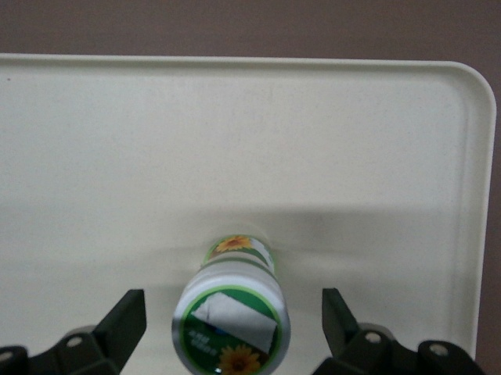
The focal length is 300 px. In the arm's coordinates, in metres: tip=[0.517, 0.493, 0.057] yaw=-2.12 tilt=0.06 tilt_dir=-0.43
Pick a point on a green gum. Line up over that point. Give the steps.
Green gum: at (233, 316)
Spot straight below the gripper: (235, 291)
Offset right in the picture ≈ 0.000 m
Offset up in the picture ≈ -0.002 m
Picture right, in the arm's axes = (cos(yaw), sin(yaw)) = (cos(-2.12), sin(-2.12)) = (-0.522, -0.853)
Picture up, in the arm's axes = (-sin(yaw), cos(yaw)) = (0.853, -0.522)
Move = offset right × picture right + offset up × picture up = 0.000 × (-0.522, -0.853) + (-0.002) × (0.853, -0.522) = (-0.002, 0.001) m
Goal = tip + move = (0.517, 0.493) + (-0.002, 0.001) = (0.515, 0.494) m
Distance to move = √((-0.002)² + 0.001²) = 0.002 m
Lined up before the move (within 0.02 m)? 0.002 < 0.02, so yes
